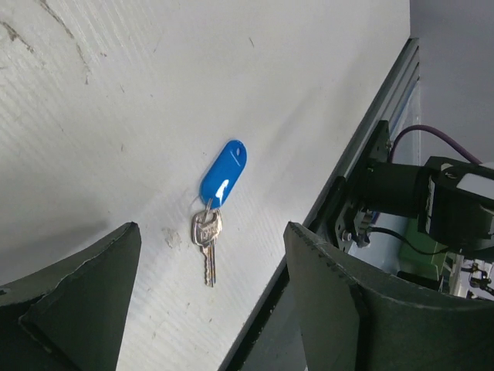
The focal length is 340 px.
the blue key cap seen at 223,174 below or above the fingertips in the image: Above.
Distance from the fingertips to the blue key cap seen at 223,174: 65 mm.
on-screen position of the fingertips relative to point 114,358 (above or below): Above.
